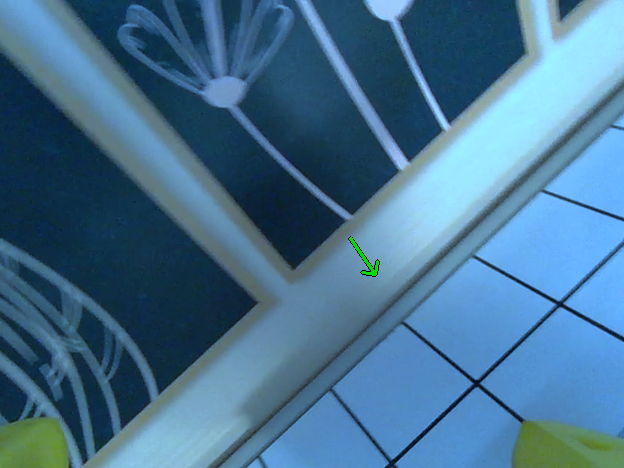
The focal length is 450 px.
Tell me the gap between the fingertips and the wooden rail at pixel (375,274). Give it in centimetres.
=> 38.9 cm
